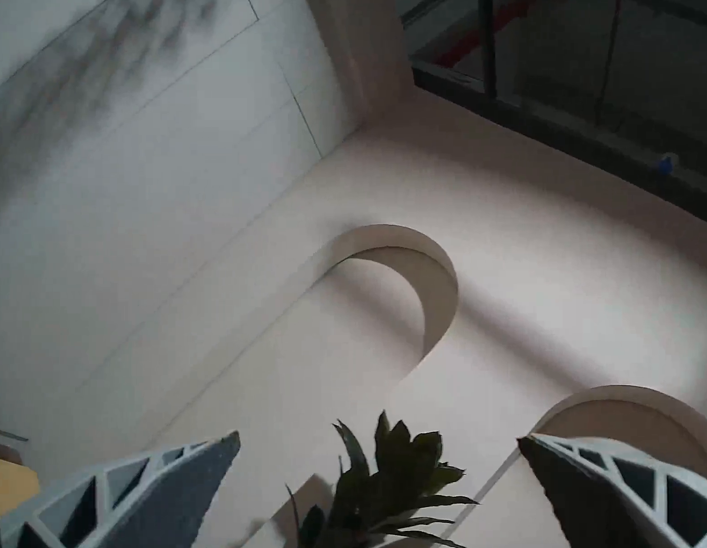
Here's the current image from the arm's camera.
Find the depth of the surface at (4, 415). Roughly is fine. Use a full sentence.
Answer: The image puts the surface at (4, 415) at a depth of 1.9 m.
Going by depth from the camera, is the surface at (282, 309) the nearer one relative to the surface at (520, 16)? True or false?
Answer: true
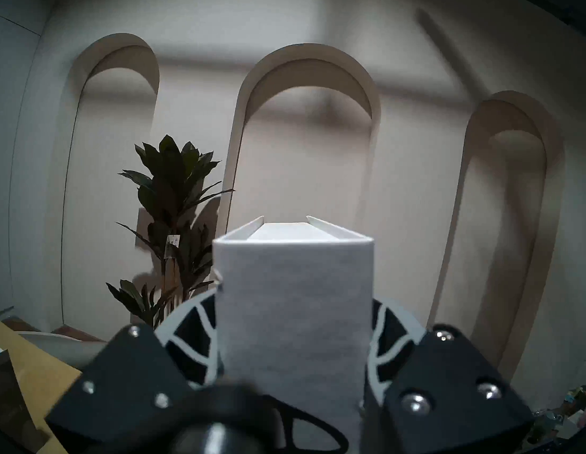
Find the depth of the surface at (520, 316). Roughly is fine. Use a full sentence.
Answer: The image puts the surface at (520, 316) at a depth of 1.5 m.
Going by depth from the camera, is the surface at (288, 171) the nearer one relative to the surface at (160, 195)? True or false?
Answer: false
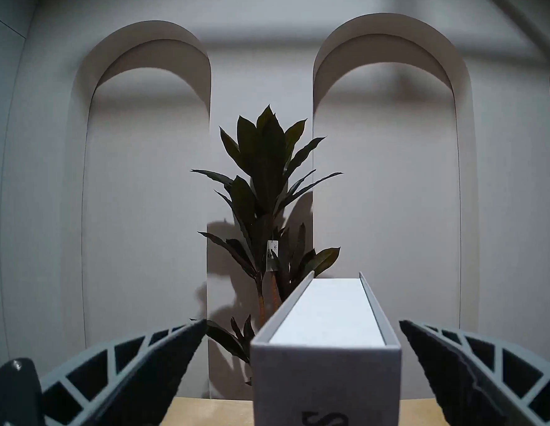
Find the depth of the surface at (80, 101). Roughly is fine. Use a full sentence.
Answer: The image puts the surface at (80, 101) at a depth of 1.7 m.
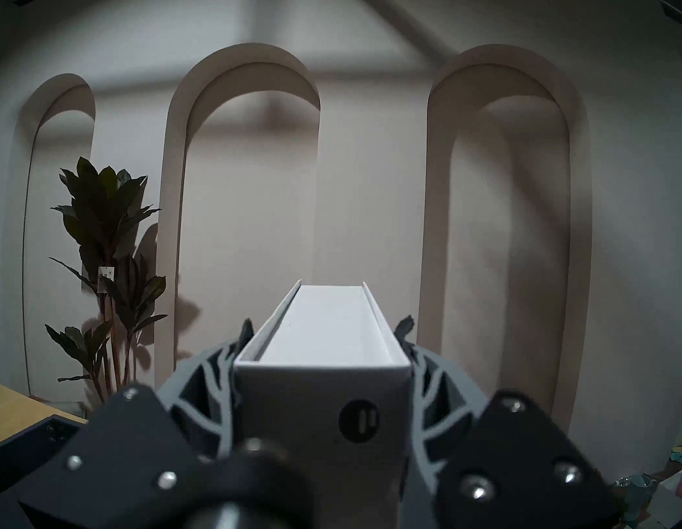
Find the depth of the surface at (506, 116). Roughly is fine. Use a full sentence.
Answer: The image puts the surface at (506, 116) at a depth of 1.5 m.
